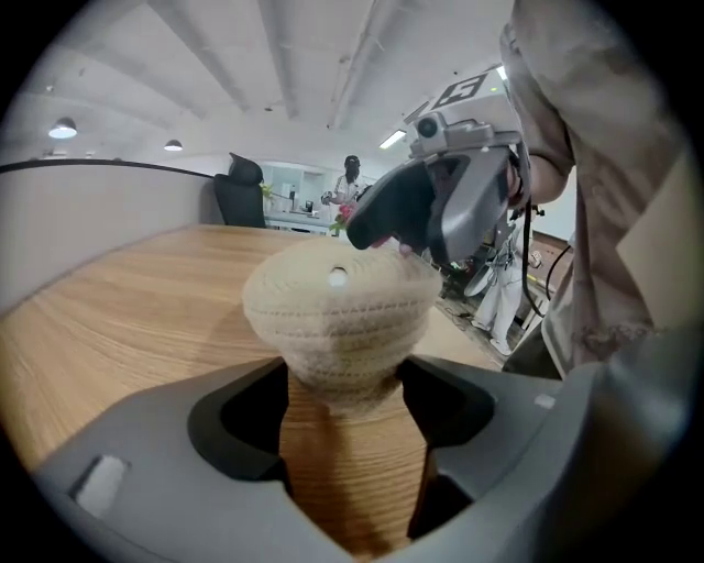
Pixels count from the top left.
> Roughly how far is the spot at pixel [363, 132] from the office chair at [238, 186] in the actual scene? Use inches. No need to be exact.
That's roughly 203 in.
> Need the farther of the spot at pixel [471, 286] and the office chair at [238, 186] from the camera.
Looks like the spot at pixel [471, 286].
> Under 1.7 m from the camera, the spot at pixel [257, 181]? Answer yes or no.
yes
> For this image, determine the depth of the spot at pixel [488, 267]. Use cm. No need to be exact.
Depth: 157 cm.
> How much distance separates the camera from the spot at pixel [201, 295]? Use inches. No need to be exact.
Around 7 in.
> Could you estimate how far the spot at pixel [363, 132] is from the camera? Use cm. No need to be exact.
Depth: 403 cm.
